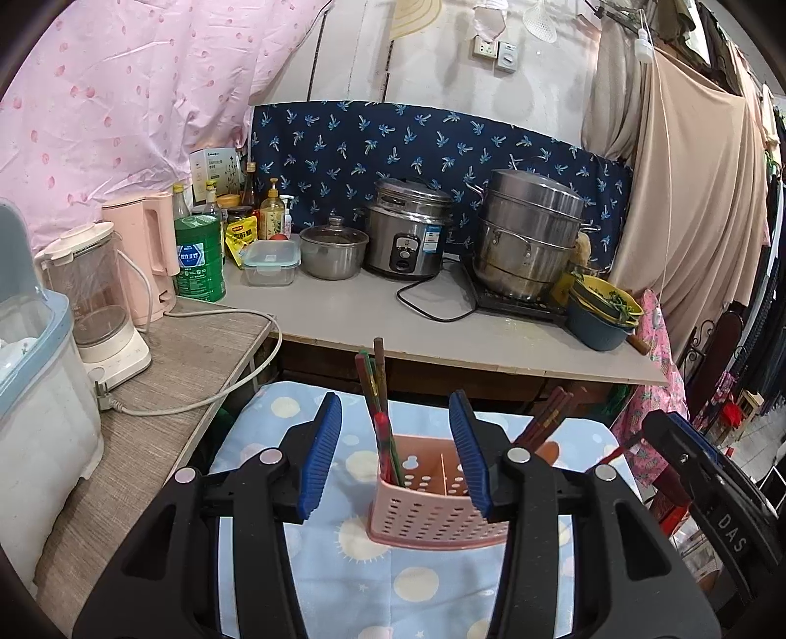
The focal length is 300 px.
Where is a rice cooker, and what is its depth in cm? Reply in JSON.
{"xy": [407, 225], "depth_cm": 75.3}
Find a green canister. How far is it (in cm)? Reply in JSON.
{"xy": [197, 234], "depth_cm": 49.8}
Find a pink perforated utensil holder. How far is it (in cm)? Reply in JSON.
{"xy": [432, 513], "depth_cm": 23.4}
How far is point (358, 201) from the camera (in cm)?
101.2
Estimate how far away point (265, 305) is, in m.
0.63
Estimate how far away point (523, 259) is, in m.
0.68
